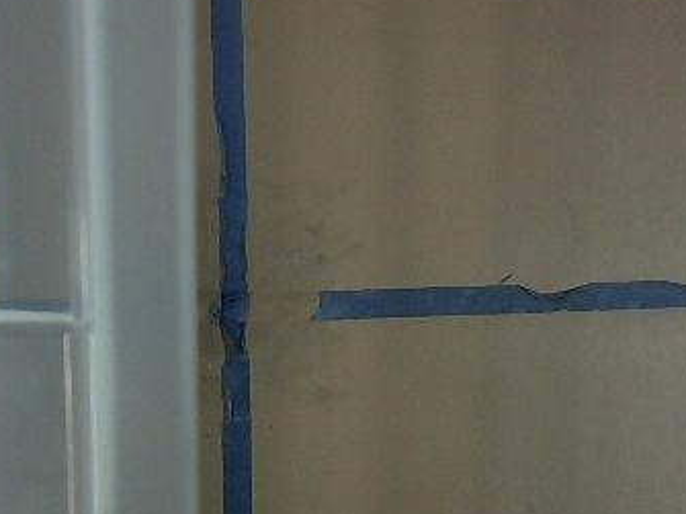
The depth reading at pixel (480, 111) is thirteen inches.
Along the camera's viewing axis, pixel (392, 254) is thirteen inches out.
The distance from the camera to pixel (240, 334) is thirteen inches.
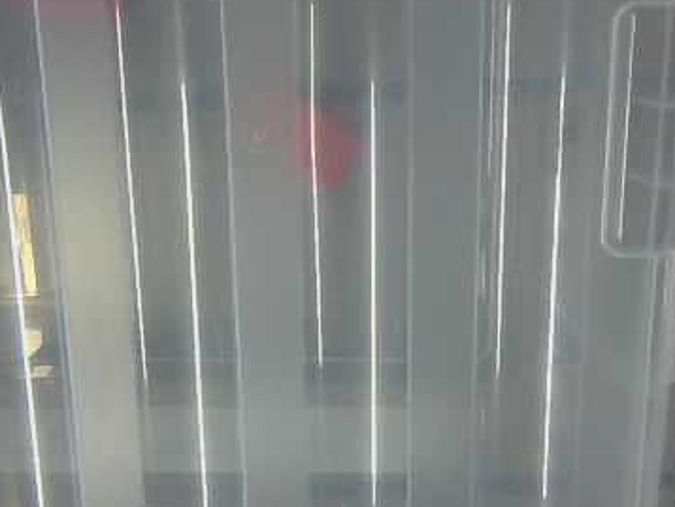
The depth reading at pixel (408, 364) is thirteen inches.
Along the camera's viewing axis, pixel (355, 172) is twelve inches out.
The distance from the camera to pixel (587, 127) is twelve inches.
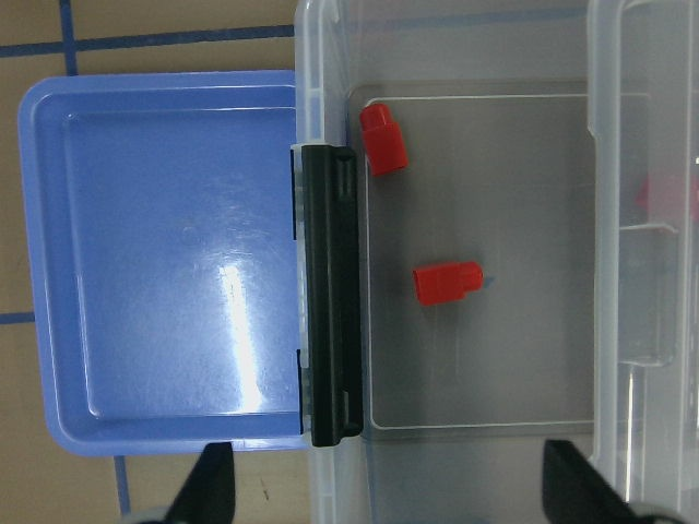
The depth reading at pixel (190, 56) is eighteen inches.
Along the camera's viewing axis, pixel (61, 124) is eighteen inches out.
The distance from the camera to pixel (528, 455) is nineteen inches.
